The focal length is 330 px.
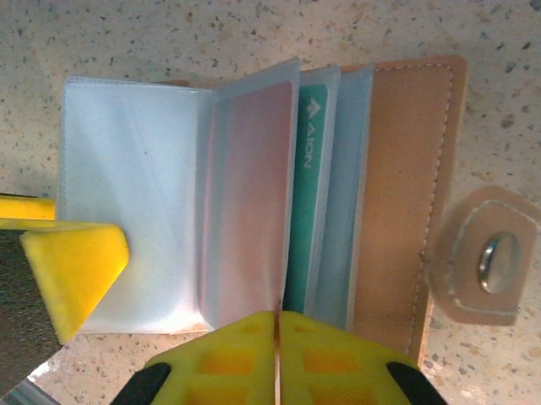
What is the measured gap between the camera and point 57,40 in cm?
17.3

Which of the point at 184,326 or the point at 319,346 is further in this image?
the point at 184,326

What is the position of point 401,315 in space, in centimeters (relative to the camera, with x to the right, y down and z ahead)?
(4.3, 3.6, 10.9)

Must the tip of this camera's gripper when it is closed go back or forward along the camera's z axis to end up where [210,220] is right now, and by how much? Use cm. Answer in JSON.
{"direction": "forward", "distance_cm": 3.2}

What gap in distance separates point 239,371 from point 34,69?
20.0 centimetres

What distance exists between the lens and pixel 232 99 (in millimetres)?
112

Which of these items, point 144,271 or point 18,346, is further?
point 144,271

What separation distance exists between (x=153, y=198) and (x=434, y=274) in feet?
0.344

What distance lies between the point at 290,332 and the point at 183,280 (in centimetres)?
7.1

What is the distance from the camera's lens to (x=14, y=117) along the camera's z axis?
0.188 metres

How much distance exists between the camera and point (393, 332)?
4.34 inches

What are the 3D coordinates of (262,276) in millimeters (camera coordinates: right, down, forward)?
(-3, 22, 103)

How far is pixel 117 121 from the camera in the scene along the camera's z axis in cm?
12.7

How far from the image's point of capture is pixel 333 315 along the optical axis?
102 millimetres

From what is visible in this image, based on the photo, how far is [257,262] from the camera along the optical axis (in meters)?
0.105

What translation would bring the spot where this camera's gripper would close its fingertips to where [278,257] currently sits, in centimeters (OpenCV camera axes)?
(0.1, -1.9, 0.4)

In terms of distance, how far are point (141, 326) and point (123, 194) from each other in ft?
0.179

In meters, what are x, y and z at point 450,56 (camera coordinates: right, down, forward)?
(0.057, -0.048, 0.105)

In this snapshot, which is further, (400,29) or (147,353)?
(147,353)

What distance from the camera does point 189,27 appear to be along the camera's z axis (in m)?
0.142

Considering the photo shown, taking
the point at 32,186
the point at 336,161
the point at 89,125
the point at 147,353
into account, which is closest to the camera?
the point at 336,161

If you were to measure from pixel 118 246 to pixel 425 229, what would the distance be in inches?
4.23

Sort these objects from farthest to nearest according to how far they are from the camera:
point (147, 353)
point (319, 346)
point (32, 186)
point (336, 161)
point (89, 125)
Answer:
point (32, 186)
point (147, 353)
point (89, 125)
point (336, 161)
point (319, 346)

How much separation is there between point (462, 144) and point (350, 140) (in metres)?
0.039

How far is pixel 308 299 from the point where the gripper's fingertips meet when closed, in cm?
1.2

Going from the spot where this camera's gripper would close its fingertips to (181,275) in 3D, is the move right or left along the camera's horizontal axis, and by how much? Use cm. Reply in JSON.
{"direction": "left", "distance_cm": 3.8}

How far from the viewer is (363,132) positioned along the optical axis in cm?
9.4
